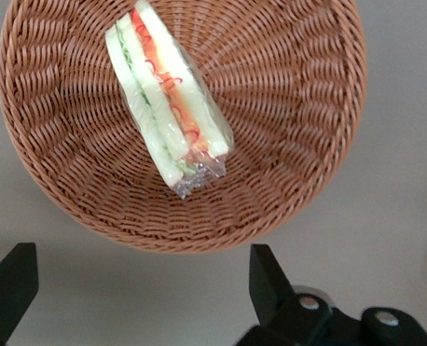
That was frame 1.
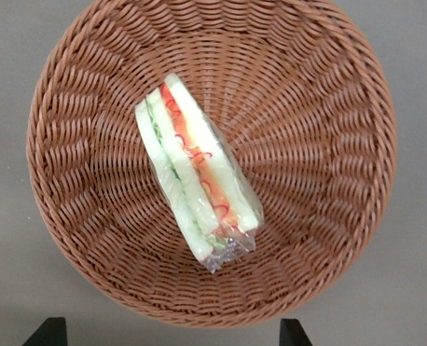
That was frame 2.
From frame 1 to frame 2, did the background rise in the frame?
No
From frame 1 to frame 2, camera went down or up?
Up
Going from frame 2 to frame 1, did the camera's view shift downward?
Yes
